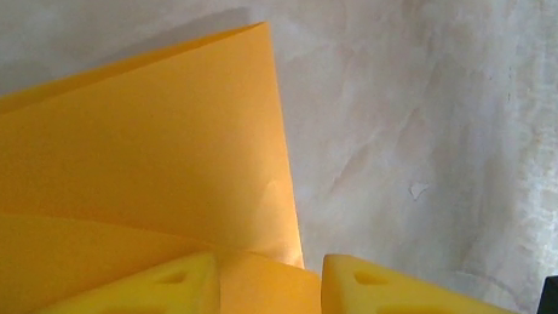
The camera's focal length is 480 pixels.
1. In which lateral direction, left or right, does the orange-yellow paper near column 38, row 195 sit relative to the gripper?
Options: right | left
left
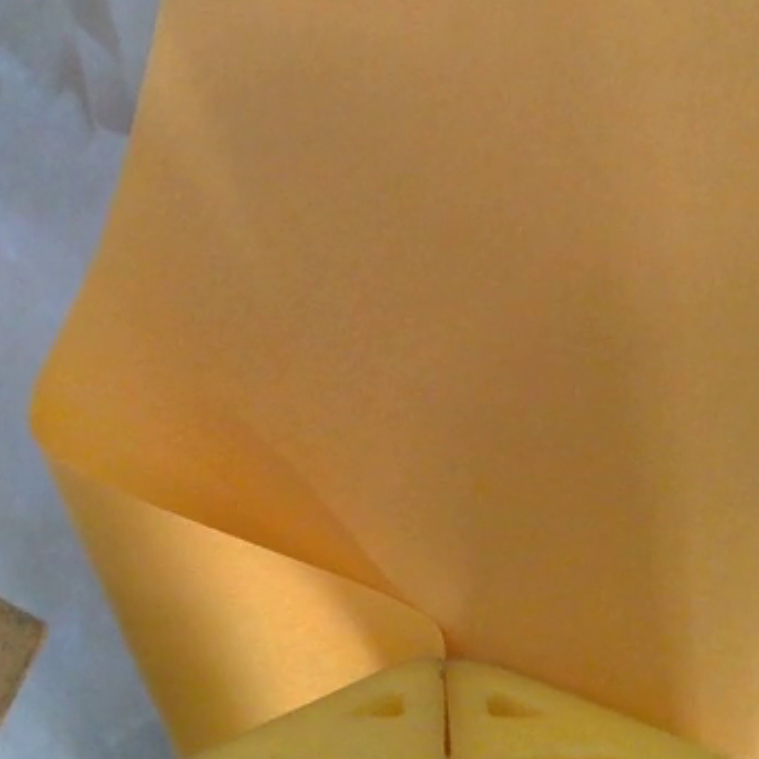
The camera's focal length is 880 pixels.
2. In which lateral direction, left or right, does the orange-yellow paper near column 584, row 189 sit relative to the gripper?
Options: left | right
right
